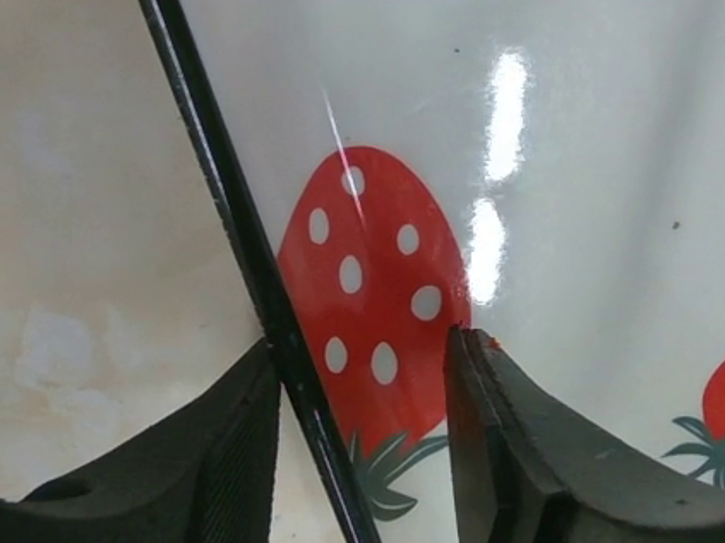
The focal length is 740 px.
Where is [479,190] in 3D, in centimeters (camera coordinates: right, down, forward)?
(2.3, -1.6, 14.6)

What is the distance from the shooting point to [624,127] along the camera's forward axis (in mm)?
147

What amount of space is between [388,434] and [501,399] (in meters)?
0.055

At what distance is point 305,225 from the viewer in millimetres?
141

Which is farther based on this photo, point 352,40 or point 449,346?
point 449,346

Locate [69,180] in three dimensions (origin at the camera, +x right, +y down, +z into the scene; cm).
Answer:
(-5.2, -1.6, 13.2)

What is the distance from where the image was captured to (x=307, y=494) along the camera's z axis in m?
0.169

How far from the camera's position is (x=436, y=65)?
134 mm

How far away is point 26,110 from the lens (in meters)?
0.126

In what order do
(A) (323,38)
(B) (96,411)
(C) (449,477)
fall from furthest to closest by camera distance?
(C) (449,477)
(B) (96,411)
(A) (323,38)

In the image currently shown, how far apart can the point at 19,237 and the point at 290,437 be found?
0.069 meters

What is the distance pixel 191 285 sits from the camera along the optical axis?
14.4cm

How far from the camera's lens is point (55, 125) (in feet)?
0.420

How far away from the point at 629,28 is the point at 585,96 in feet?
0.049

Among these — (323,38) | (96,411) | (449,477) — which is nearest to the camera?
(323,38)

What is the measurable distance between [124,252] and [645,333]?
0.374 ft

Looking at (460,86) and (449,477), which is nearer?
(460,86)

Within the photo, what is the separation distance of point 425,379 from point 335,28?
7.5 centimetres

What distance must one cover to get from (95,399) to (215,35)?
2.97 inches

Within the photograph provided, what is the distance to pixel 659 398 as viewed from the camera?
0.577 feet

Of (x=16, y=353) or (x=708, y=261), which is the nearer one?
(x=16, y=353)

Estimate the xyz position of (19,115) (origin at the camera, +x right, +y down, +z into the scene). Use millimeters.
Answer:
(-59, -27, 126)

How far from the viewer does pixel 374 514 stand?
0.556ft
